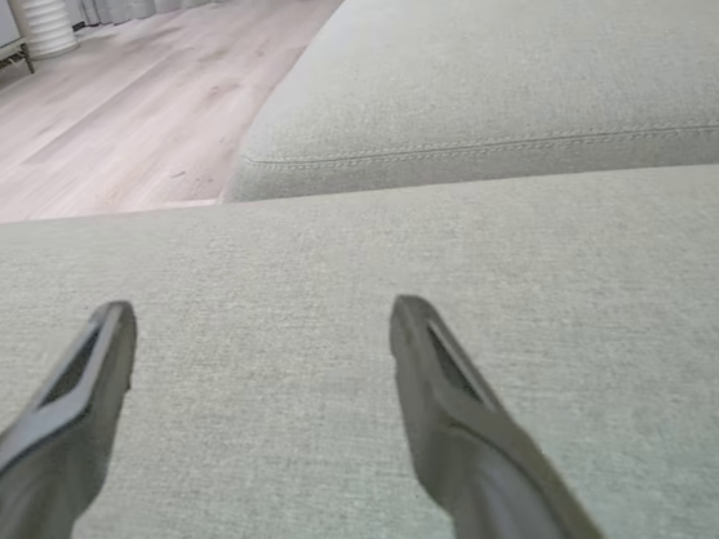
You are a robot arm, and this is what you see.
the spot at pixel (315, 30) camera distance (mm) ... 2468
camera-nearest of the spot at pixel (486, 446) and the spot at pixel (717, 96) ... spot at pixel (486, 446)
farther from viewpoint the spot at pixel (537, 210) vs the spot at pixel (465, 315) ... spot at pixel (537, 210)
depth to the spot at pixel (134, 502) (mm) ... 182
